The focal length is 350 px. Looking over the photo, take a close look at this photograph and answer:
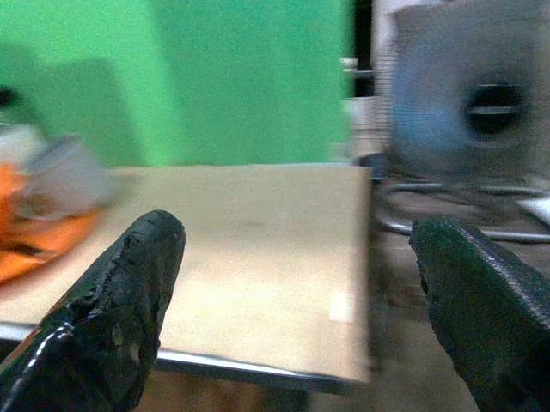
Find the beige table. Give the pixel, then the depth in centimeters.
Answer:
(248,250), 35.1 centimeters

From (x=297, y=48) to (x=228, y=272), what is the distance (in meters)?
0.292

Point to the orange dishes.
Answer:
(35, 233)

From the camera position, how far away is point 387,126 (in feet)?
2.600

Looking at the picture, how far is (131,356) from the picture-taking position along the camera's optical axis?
67mm

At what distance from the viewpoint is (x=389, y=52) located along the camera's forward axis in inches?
27.24

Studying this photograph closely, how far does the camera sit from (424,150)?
0.815 meters

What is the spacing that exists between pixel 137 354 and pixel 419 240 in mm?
75

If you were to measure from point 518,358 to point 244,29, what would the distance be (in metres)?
0.463

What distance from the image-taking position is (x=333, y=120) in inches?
18.82

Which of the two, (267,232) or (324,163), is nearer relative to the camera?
(267,232)

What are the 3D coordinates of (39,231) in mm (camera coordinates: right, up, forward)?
(-297, -36, 439)

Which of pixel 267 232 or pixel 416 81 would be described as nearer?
pixel 267 232

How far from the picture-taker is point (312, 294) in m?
0.285

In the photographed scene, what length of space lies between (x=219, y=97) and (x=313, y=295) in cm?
33.4

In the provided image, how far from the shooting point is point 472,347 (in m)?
0.073

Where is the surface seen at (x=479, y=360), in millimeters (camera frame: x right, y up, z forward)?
(42, -32, 71)

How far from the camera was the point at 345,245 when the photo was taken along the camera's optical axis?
1.095ft

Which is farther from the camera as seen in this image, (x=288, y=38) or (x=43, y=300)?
(x=288, y=38)
